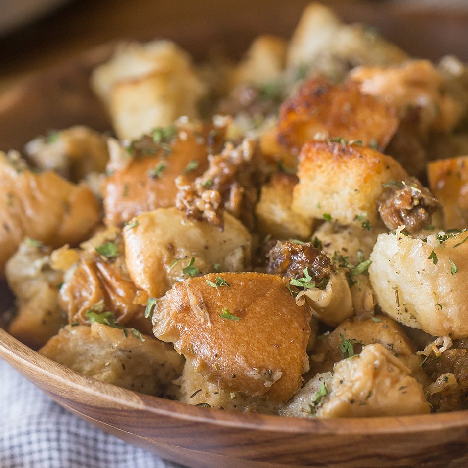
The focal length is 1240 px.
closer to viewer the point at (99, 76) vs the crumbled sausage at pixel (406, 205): The crumbled sausage at pixel (406, 205)
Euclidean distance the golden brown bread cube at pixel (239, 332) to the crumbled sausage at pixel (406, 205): 0.049 meters
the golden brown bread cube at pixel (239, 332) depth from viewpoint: 0.271 meters
